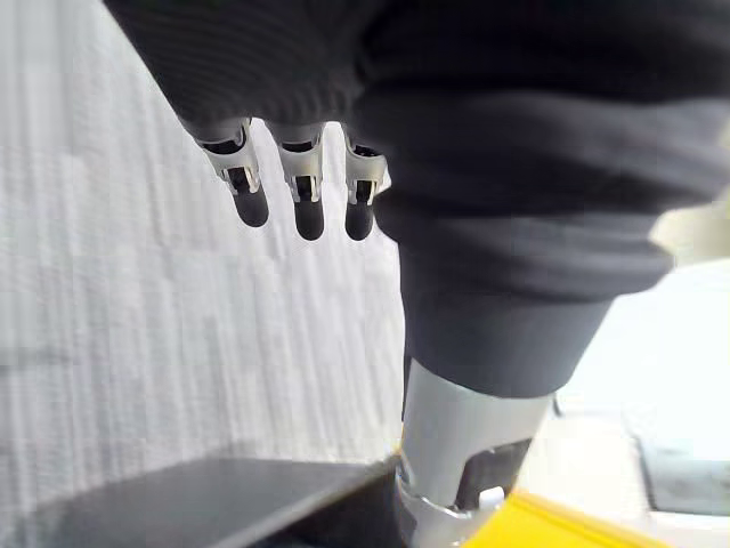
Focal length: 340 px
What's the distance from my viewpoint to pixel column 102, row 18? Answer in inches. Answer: 23.0 in
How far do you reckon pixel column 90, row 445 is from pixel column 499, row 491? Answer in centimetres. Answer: 55.6 cm
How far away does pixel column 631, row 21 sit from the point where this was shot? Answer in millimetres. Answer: 43 mm
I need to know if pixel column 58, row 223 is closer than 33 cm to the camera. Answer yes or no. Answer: no
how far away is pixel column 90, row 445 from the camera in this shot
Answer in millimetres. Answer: 456 mm
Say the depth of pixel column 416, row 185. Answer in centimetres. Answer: 6.0 cm
